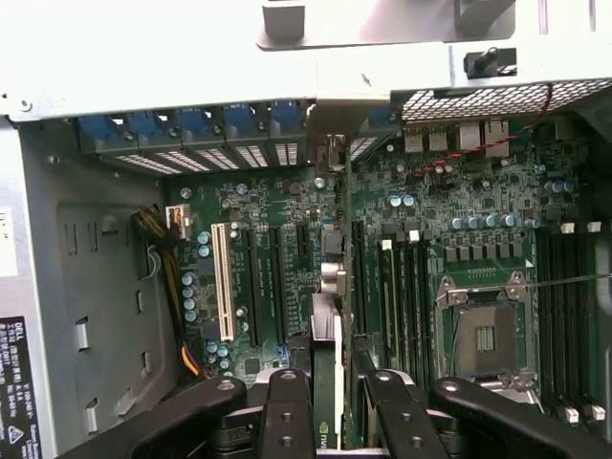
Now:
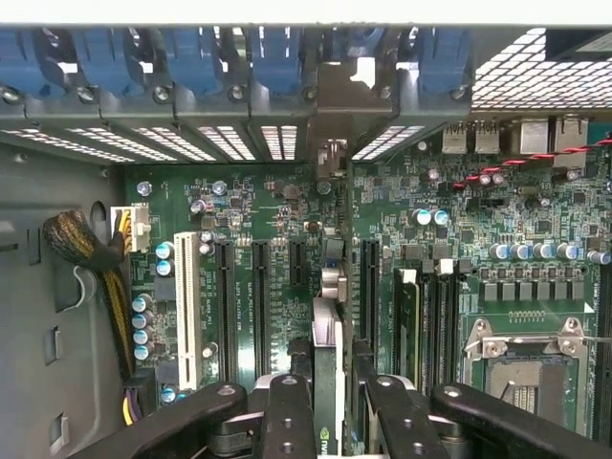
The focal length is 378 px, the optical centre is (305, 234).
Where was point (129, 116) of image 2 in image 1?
[198, 143]
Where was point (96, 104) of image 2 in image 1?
[179, 138]
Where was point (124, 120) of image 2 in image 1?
[194, 146]
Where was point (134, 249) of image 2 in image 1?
[183, 236]
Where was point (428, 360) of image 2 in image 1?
[408, 311]
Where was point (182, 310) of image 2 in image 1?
[219, 281]
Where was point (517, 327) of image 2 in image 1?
[475, 281]
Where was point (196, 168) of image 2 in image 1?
[223, 175]
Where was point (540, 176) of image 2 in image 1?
[483, 164]
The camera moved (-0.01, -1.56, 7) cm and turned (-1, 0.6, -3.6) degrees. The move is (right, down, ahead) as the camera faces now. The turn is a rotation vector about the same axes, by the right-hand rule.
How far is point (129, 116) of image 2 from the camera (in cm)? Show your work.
Same point in image 1: (198, 143)
Lens distortion: small
With the camera's turn undone = (198, 143) rotated by (1, -0.6, 3.6) degrees = (199, 129)
Disparity in x = 199 − 129 = 70 px
Pixels from centre = 199 − 305 = -106 px
Depth = (focal length × move right − pixels from centre × move ahead) ÷ disparity = (378 × (-0.01) − (-106) × 7) ÷ 70 = (-3.78 − (-742)) ÷ 70 = 738.22 ÷ 70 = 10.5 cm
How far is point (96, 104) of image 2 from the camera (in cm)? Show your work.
Same point in image 1: (179, 138)
Lens distortion: small
With the camera's turn undone = (179, 138) rotated by (1, -0.6, 3.6) degrees = (181, 123)
Disparity in x = 181 − 96 = 85 px
Pixels from centre = 181 − 305 = -124 px
Depth = (focal length × move right − pixels from centre × move ahead) ÷ disparity = (378 × (-0.01) − (-124) × 7) ÷ 85 = (-3.78 − (-868)) ÷ 85 = 864.22 ÷ 85 = 10.2 cm
